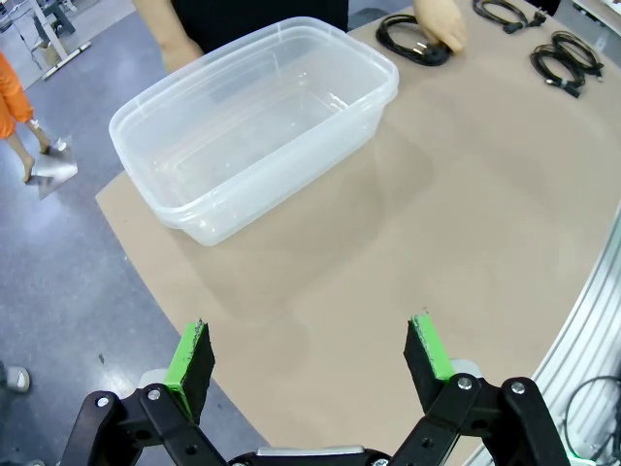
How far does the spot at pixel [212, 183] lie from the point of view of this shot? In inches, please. 17.9 in
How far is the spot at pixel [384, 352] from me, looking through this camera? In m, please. 0.364 m
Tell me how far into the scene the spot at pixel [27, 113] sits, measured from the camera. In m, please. 1.387 m
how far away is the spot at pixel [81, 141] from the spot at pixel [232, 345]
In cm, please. 200.8 cm
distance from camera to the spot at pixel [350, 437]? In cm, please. 32.6 cm
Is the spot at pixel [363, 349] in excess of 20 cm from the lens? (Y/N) Y
